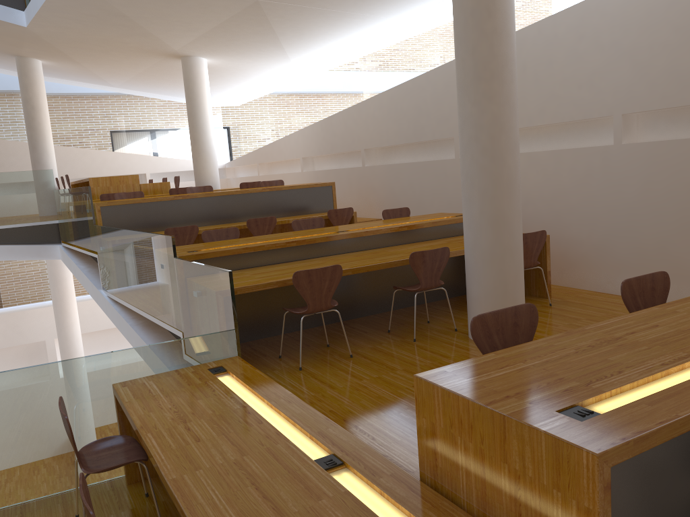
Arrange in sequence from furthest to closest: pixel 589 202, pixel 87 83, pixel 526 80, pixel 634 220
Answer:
pixel 87 83 > pixel 526 80 > pixel 589 202 > pixel 634 220

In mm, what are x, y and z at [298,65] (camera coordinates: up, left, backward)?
(3408, 815, -10550)

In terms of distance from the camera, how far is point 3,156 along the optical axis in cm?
1249

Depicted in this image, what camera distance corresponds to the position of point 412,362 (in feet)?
13.5

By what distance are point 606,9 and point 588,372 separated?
174 inches

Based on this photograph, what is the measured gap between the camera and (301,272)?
13.4ft

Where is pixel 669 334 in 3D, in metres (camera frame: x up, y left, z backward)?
(-0.30, -1.27, -2.33)

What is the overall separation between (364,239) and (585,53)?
2666 millimetres

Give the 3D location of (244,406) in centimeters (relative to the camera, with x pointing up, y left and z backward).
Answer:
(-73, 49, -293)

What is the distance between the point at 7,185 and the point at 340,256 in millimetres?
6077

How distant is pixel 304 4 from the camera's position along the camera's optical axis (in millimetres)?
7142

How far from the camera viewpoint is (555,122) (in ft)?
19.4

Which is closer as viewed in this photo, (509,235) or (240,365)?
(240,365)

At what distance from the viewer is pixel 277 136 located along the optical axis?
12100 millimetres

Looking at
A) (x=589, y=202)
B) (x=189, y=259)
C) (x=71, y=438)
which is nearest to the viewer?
(x=71, y=438)

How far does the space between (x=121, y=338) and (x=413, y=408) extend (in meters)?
12.5

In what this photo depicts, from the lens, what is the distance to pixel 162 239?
15.8 ft

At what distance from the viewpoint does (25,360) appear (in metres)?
13.4

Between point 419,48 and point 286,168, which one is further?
point 286,168

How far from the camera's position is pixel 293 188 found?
816cm

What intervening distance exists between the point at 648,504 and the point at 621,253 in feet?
14.1

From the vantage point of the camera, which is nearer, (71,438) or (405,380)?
(71,438)

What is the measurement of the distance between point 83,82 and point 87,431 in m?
11.8
